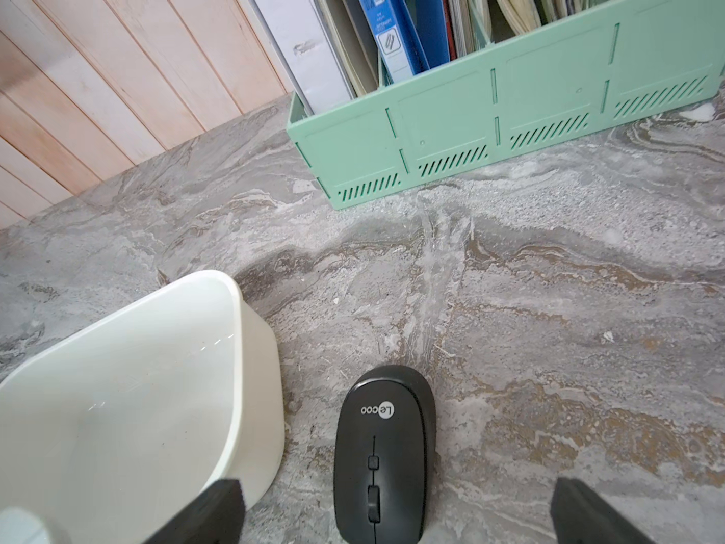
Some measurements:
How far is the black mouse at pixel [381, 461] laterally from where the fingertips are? Close to 1.2 cm left.
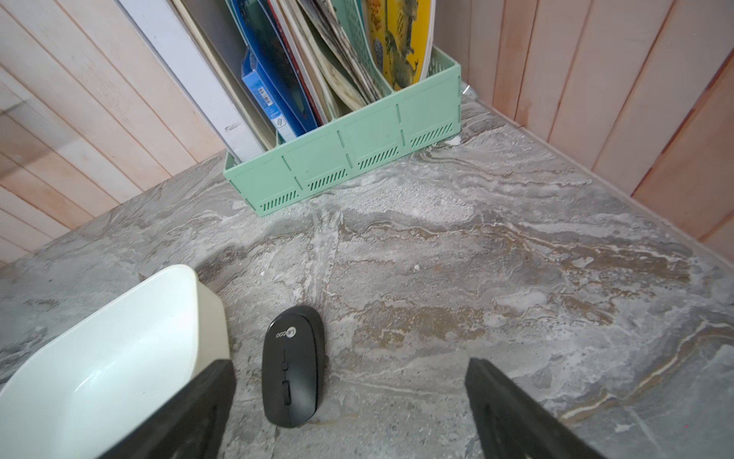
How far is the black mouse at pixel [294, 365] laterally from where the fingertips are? Close to 5.4 cm left.
